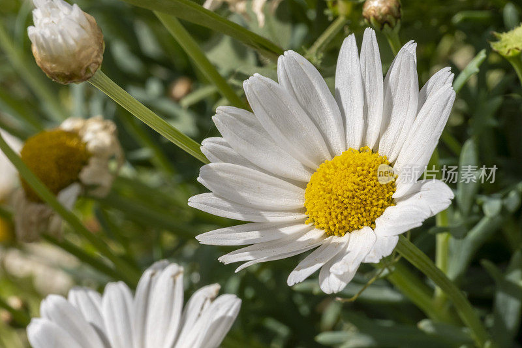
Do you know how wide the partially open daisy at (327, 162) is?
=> 4.5 cm
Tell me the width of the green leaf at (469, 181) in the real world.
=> 0.3 cm
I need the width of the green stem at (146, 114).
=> 0.2 cm
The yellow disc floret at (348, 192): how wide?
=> 1.5 cm
